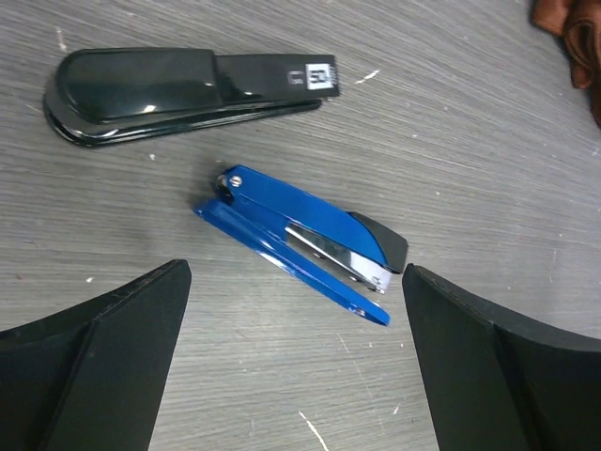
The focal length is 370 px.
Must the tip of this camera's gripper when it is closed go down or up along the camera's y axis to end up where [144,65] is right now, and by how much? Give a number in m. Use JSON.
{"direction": "up", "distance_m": 0.079}

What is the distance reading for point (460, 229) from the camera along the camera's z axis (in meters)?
0.327

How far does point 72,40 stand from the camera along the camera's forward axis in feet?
0.583

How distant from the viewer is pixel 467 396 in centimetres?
9.3

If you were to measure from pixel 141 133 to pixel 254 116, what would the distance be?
6.5cm

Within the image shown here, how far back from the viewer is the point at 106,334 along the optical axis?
0.282 feet

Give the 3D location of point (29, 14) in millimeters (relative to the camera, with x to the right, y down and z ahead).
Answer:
(-126, -98, 169)

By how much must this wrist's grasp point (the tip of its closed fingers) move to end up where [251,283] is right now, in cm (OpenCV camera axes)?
(-2.9, 1.9, 8.7)

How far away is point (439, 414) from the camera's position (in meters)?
0.111

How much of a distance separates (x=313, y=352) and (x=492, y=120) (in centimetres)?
26.0

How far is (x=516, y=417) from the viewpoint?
0.237ft

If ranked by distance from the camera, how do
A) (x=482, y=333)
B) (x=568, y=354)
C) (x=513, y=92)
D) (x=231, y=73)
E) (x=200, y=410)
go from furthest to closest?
(x=513, y=92) > (x=200, y=410) > (x=231, y=73) > (x=482, y=333) > (x=568, y=354)

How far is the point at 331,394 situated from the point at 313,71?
0.225m

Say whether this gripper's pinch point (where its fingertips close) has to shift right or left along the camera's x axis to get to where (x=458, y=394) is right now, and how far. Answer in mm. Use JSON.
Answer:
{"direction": "right", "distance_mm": 45}

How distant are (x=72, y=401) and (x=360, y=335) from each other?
23.5 centimetres

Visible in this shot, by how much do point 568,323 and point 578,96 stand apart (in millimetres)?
264

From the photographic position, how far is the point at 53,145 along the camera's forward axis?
17.8 cm

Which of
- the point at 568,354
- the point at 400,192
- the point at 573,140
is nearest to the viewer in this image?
the point at 568,354

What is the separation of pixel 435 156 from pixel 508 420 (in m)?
0.258

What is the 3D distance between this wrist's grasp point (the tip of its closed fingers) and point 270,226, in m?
0.066

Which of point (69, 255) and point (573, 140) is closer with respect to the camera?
point (69, 255)

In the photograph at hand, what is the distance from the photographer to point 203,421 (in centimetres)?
23.0

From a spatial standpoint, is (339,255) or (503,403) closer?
(503,403)

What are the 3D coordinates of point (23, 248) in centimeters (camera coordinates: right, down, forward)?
(-13.5, 1.1, 17.7)

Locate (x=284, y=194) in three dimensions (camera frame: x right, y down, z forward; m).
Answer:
(-0.010, -0.018, 0.213)

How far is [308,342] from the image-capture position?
26.2 cm

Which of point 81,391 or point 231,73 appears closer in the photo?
point 81,391
